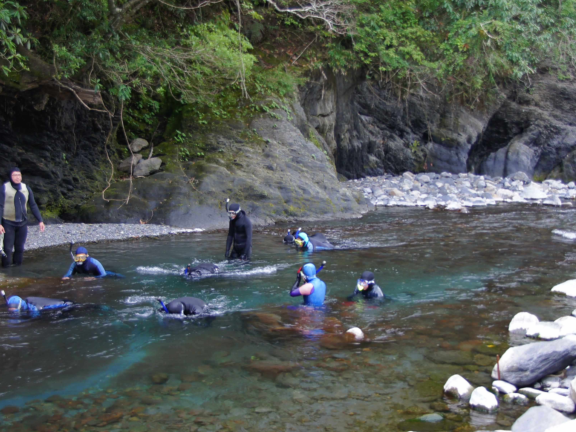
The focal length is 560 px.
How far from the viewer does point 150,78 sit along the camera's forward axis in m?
14.4

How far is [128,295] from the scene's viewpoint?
8.07 metres

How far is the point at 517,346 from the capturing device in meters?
5.44

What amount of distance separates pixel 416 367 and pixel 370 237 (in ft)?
24.8

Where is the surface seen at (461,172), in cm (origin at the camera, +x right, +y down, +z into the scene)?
(838, -211, 2694)

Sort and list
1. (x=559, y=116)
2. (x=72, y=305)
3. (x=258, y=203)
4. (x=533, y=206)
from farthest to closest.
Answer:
(x=559, y=116) > (x=533, y=206) > (x=258, y=203) > (x=72, y=305)

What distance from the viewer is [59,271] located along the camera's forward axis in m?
9.67

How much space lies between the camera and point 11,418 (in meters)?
4.41

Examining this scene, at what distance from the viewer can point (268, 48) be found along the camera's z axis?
2106 centimetres

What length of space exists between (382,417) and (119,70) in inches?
432

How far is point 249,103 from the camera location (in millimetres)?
18129

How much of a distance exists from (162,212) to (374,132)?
14517 mm

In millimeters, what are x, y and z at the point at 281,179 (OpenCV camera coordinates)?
(-188, -1054, 16096)

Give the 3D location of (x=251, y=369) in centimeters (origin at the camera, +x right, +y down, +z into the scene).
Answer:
(-36, 149, 541)

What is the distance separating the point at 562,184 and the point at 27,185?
2169 centimetres

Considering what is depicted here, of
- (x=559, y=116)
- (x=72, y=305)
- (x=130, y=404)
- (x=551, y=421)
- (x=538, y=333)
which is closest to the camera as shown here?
(x=551, y=421)

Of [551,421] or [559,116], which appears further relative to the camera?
[559,116]

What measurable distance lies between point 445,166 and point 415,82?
4.79m

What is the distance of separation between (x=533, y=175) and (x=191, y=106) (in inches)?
705

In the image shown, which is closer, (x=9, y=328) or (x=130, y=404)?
(x=130, y=404)

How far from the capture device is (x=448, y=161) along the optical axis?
88.2ft

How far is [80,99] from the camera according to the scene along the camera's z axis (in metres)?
12.9

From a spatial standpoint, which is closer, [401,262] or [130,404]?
[130,404]
